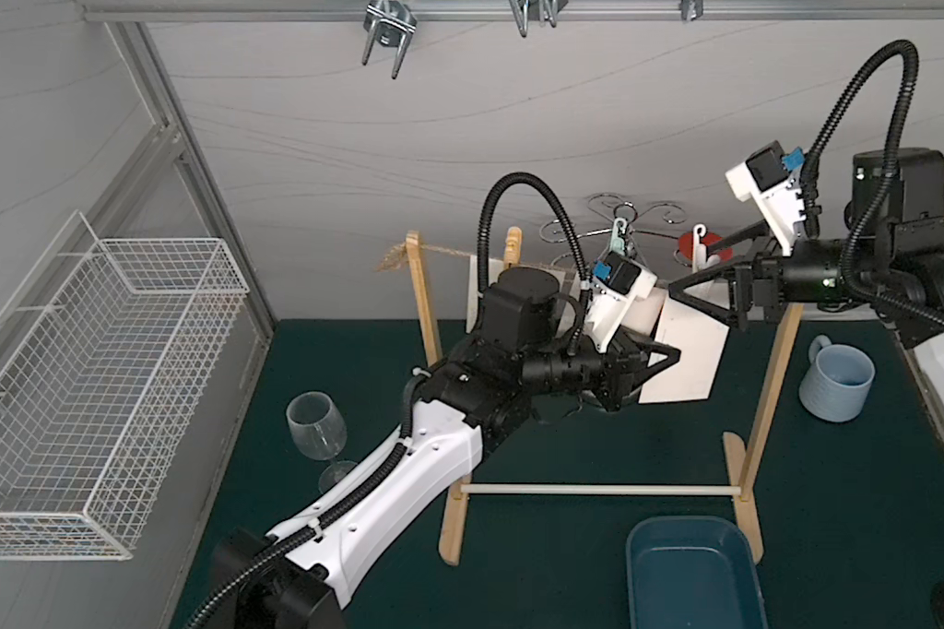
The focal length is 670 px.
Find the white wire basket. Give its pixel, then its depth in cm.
(74, 437), 69.0 cm
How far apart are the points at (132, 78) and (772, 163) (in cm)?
82.8
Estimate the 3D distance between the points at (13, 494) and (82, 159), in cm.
41.0
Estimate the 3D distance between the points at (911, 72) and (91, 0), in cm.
87.4
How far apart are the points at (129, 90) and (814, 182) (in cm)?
87.2
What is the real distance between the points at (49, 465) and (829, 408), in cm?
102.9
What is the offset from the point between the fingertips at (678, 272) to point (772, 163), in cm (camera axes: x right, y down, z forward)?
6.2, -7.5, -10.1
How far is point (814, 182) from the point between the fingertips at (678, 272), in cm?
14.9
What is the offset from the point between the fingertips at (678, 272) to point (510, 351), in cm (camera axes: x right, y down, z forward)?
-16.3, 8.2, -6.6
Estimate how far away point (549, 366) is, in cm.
65.1
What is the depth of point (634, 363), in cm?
64.7
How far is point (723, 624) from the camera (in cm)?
88.2
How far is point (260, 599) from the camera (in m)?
0.498
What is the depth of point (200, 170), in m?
0.991
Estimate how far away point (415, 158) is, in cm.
100.6
